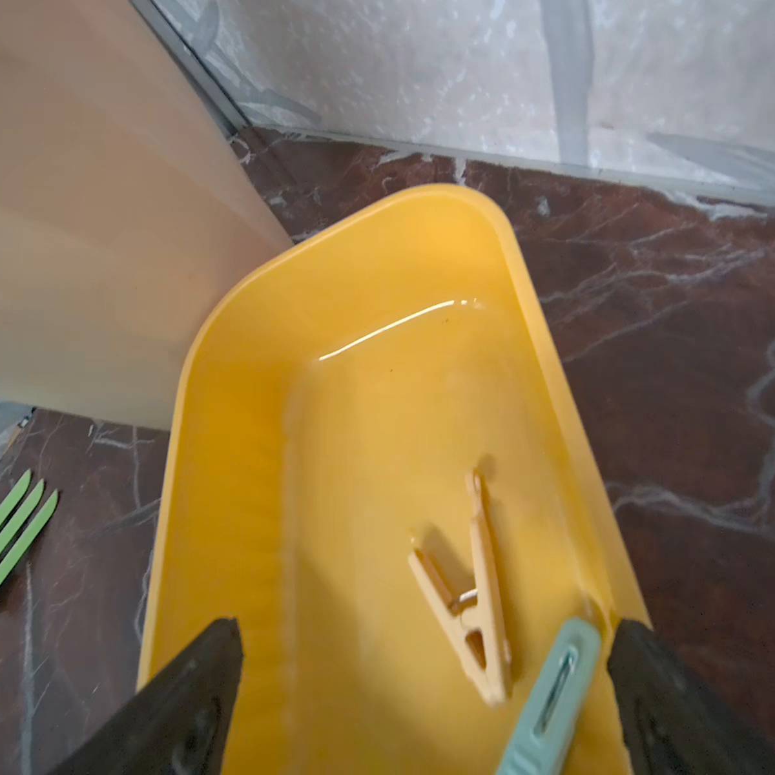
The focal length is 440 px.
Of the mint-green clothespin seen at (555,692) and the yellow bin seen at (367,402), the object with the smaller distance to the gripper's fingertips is the mint-green clothespin.
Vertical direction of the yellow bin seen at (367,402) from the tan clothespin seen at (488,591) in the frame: up
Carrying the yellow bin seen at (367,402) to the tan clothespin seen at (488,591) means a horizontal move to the right in the frame.
